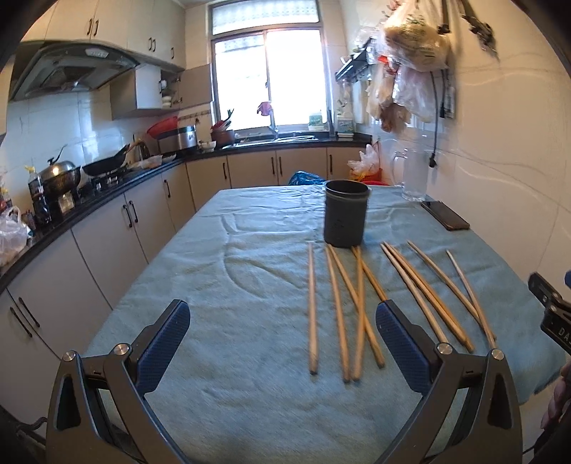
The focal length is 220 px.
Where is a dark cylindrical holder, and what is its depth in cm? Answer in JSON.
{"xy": [345, 197], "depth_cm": 32.7}
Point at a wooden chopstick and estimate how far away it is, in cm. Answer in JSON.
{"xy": [343, 348], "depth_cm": 19.5}
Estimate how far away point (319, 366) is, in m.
0.184
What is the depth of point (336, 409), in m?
0.139
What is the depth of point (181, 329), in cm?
9.4
